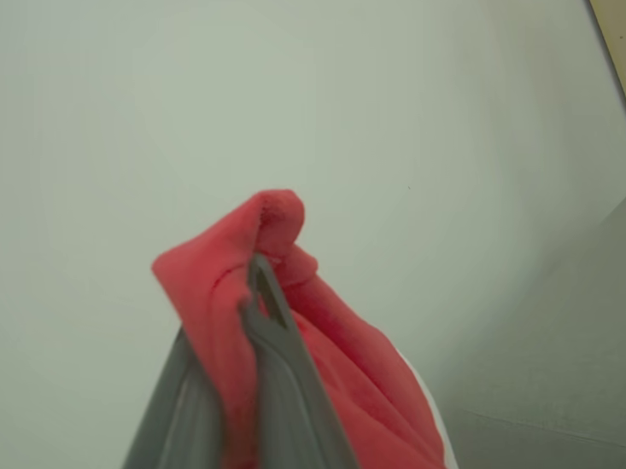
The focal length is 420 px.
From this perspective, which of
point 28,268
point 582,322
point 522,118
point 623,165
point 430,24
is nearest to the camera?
point 28,268

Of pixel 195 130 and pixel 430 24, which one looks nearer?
pixel 195 130

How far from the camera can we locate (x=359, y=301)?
0.840 metres

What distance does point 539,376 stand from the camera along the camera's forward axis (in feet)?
1.968

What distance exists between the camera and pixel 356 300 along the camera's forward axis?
0.837 metres

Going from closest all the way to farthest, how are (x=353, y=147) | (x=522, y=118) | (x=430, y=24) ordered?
(x=353, y=147) < (x=430, y=24) < (x=522, y=118)

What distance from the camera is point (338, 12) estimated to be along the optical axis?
0.895 metres

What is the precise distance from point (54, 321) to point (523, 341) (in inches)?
26.99

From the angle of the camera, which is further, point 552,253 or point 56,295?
point 552,253

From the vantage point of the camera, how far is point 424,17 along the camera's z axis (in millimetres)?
1059

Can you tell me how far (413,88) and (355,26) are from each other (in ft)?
0.661

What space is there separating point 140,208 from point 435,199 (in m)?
0.670

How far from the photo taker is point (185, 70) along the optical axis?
67.4cm

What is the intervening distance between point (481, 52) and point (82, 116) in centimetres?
106.1

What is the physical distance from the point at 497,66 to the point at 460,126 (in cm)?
28.7

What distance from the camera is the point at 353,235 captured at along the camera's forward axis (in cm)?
85.4

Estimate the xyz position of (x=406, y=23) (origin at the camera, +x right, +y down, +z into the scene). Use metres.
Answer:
(0.223, -0.509, 1.018)

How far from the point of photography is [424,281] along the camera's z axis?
3.137ft

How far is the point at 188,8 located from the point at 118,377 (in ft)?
2.027

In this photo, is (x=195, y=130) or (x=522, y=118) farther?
(x=522, y=118)

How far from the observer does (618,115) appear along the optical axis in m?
1.683

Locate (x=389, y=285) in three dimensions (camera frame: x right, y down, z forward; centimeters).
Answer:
(15.2, 10.4, 89.5)

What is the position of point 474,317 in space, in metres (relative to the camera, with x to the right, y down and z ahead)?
(0.362, 0.190, 1.034)
